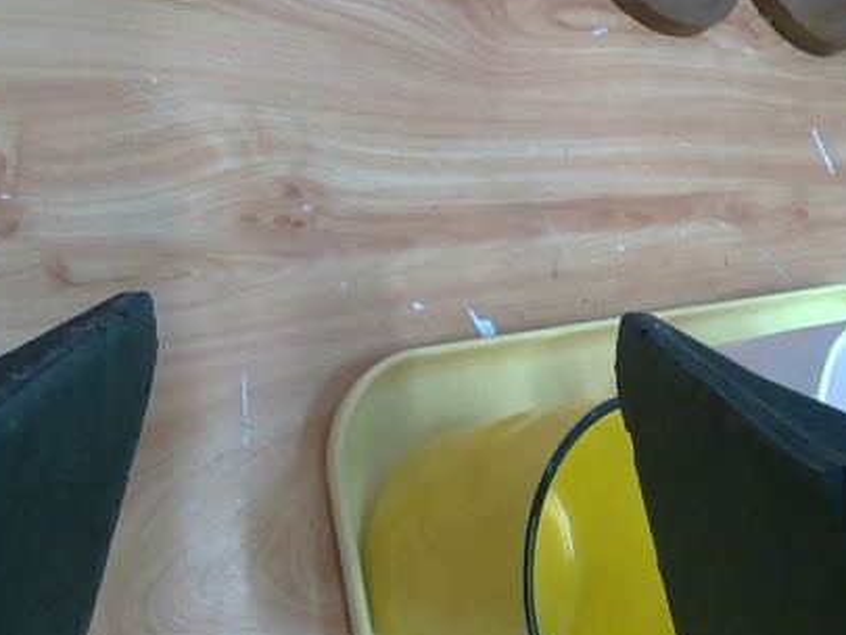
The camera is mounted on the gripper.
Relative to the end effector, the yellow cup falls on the right.
